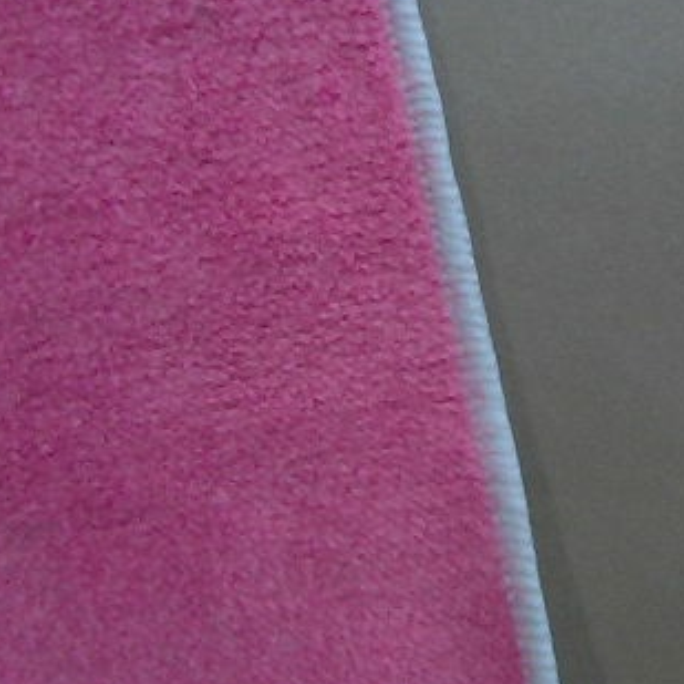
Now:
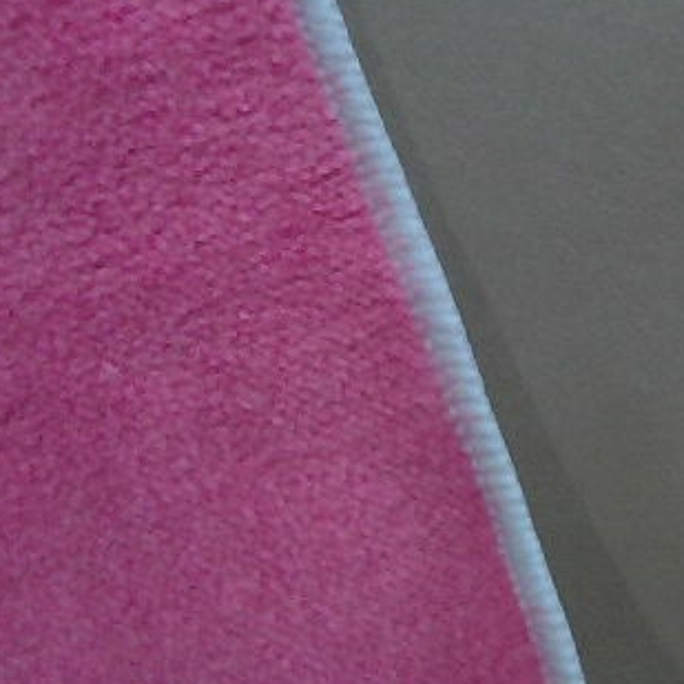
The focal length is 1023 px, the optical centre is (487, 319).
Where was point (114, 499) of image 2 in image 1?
[205, 605]
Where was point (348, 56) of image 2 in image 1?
[469, 267]
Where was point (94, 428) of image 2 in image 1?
[199, 542]
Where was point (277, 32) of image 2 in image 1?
[414, 238]
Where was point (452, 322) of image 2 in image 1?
[519, 504]
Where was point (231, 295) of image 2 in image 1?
[336, 449]
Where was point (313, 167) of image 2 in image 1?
[424, 354]
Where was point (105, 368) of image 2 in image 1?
[218, 493]
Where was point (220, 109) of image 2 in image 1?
[355, 293]
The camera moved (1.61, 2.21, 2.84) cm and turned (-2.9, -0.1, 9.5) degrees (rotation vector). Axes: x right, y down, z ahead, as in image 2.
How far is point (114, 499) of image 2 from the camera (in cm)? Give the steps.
In image 1: (205, 605)
Lens distortion: small
Without the rotation = (205, 605) rotated by (2.9, 0.1, -9.5) degrees = (257, 592)
Shift in x = 257 - 114 = 143 px
Pixels from centre = 257 - 487 = -230 px
Depth = (focal length * move right - pixels from centre * move ahead) / shift = (1023 * 1.61 - (-230) * 2.84) / 143 = (1647.03 - (-653.2)) / 143 = 2300.23 / 143 = 16.1 cm
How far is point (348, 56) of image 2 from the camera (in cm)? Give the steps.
In image 1: (469, 267)
Lens distortion: small
Without the rotation = (469, 267) rotated by (2.9, 0.1, -9.5) degrees = (458, 219)
Shift in y = 219 - 56 = 163 px
Pixels from centre = 219 - 319 = -100 px
Depth = (focal length * move down - pixels from centre * move ahead) / shift = (1023 * 2.21 - (-100) * 2.84) / 163 = (2260.83 - (-284)) / 163 = 2544.83 / 163 = 15.6 cm
